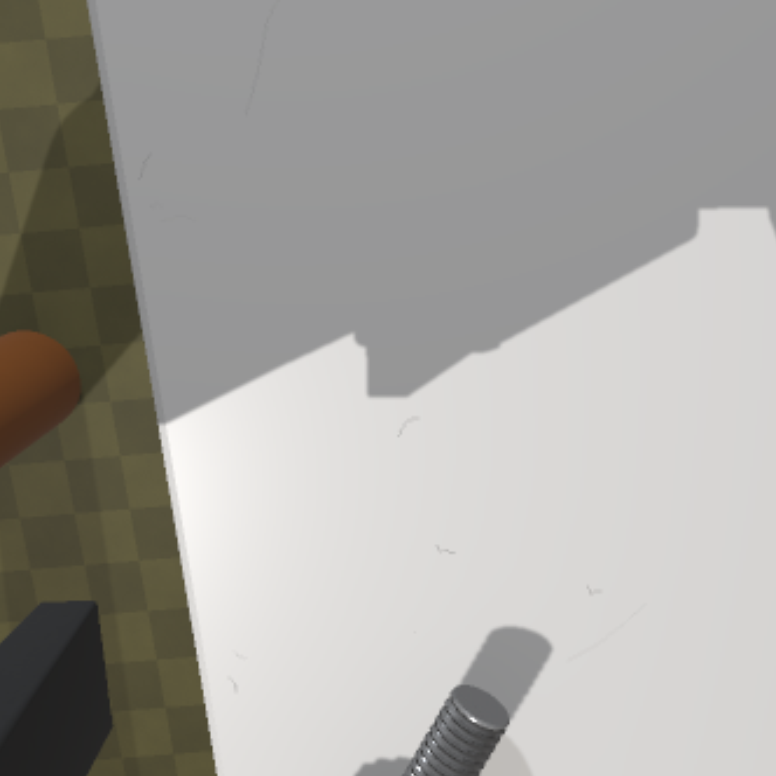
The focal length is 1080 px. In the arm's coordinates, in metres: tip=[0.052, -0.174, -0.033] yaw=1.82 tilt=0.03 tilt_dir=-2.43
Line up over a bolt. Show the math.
Bolt: pixel (431, 774)
Going straight down, the gripper lands at: (459, 484)
Error right in the image ≈ -0.006 m
Error up in the image ≈ -0.047 m
Image right, in the arm's axes = (cos(yaw), sin(yaw)) = (cos(1.82), sin(1.82)) = (-0.247, 0.969)
Image up, in the arm's axes = (-sin(yaw), cos(yaw)) = (-0.969, -0.247)
Move = error right × image right + error up × image up = -0.006 × (-0.247, 0.969) + (-0.047) × (-0.969, -0.247) = (0.047, 0.006) m
New position = tip + move = (0.052, -0.174) + (0.047, 0.006) = (0.099, -0.168) m
Length of the move = √(0.047² + 0.006²) = 0.047 m
Lined up already (within 0.02 m)? 0.047 ≥ 0.02, so no
